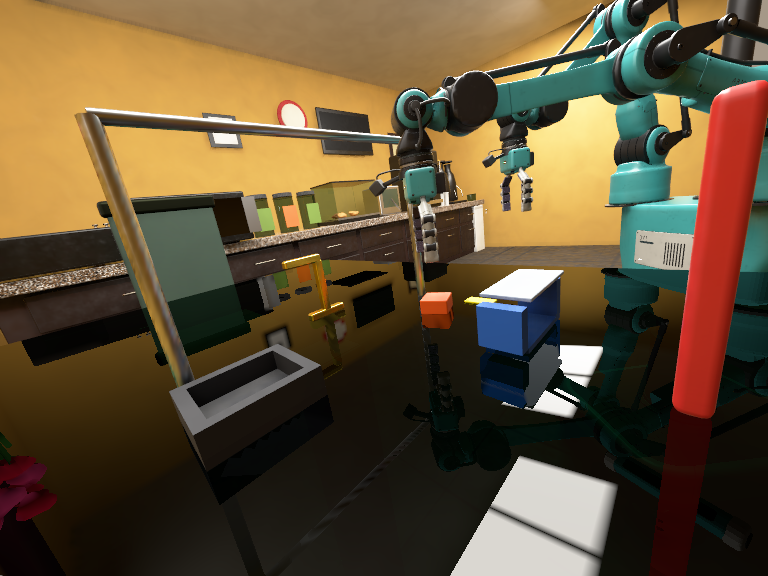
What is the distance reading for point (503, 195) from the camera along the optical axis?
88.7 cm

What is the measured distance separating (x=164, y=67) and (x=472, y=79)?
400.3cm

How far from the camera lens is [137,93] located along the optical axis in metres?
2.88

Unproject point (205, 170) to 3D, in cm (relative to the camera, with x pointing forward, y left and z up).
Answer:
(333.6, 205.1, 135.0)

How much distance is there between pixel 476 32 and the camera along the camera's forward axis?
3.83 metres

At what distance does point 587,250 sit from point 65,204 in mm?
5990

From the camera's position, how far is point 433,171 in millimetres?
501

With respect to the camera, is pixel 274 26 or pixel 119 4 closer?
pixel 119 4

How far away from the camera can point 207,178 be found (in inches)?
132.16

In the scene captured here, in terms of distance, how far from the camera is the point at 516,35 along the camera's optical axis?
4.06 meters

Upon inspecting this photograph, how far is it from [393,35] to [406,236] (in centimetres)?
248.0

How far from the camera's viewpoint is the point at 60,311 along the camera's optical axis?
176.4 cm

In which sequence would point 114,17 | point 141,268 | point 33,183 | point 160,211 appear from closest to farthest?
point 141,268 → point 160,211 → point 33,183 → point 114,17

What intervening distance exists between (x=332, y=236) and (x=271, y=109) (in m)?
2.13

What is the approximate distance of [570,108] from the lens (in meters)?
4.18

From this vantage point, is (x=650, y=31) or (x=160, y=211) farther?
(x=160, y=211)

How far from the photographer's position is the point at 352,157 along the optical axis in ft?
15.67

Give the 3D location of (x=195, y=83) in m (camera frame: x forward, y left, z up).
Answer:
(3.201, 2.078, 2.254)

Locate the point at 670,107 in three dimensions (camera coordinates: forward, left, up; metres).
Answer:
(3.517, -3.470, 2.186)

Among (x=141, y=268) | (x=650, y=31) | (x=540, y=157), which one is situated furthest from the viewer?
(x=540, y=157)

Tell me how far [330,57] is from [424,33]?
126.0 centimetres

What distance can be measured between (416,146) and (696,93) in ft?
1.70

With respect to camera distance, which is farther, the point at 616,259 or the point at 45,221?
the point at 616,259
